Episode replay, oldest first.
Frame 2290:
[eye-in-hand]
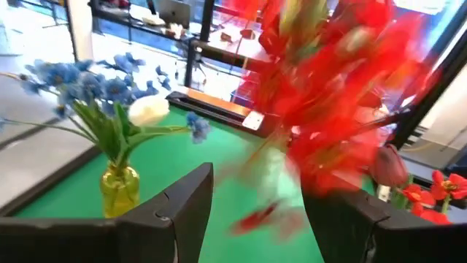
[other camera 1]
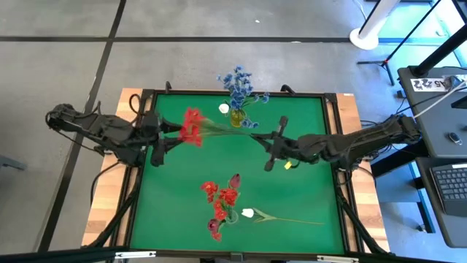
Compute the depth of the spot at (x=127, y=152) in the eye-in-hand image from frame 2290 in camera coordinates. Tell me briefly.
About 36.9 centimeters.

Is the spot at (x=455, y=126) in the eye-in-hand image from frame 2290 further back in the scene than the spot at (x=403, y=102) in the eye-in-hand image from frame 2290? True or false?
true

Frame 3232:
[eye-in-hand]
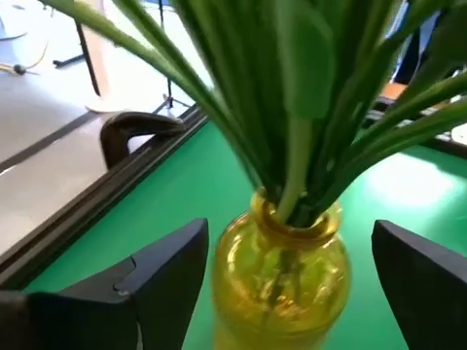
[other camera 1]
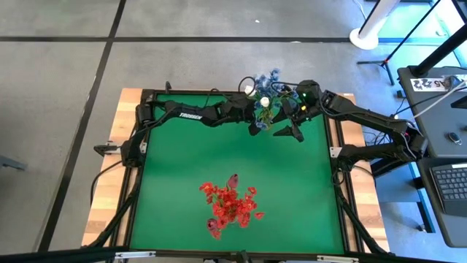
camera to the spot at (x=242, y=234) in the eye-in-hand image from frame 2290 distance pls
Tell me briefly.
Maybe 48.9 centimeters.

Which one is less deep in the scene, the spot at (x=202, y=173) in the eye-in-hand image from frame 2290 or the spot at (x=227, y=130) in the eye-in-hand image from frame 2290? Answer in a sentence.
It's the spot at (x=202, y=173) in the eye-in-hand image from frame 2290.

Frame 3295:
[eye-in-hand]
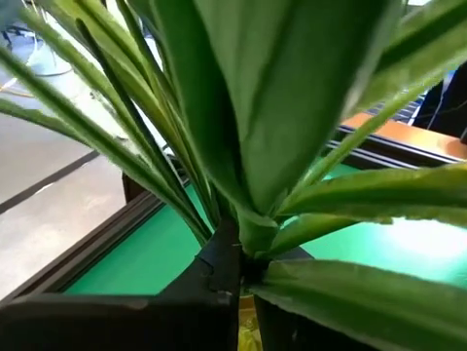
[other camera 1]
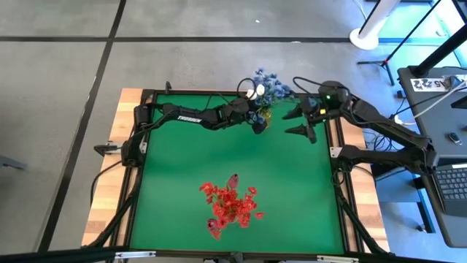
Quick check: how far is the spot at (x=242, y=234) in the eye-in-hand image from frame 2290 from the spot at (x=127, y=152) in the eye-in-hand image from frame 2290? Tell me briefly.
Best guess: 28.3 centimeters.

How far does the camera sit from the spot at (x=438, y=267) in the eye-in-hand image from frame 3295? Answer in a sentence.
That's 24.0 centimeters.

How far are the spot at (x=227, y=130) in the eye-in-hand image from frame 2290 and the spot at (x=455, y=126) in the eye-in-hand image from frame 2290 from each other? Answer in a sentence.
The distance is about 353.1 centimeters.

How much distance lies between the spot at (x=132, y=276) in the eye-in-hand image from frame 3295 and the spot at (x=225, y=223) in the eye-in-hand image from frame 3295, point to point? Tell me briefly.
About 15.3 centimeters.

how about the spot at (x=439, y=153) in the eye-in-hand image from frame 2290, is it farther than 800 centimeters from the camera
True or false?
false

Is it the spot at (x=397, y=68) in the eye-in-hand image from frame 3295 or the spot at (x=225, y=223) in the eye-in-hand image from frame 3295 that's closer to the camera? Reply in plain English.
Closer: the spot at (x=397, y=68) in the eye-in-hand image from frame 3295

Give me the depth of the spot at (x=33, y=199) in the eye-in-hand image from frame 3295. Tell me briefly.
Roughly 138.0 centimeters from the viewpoint.

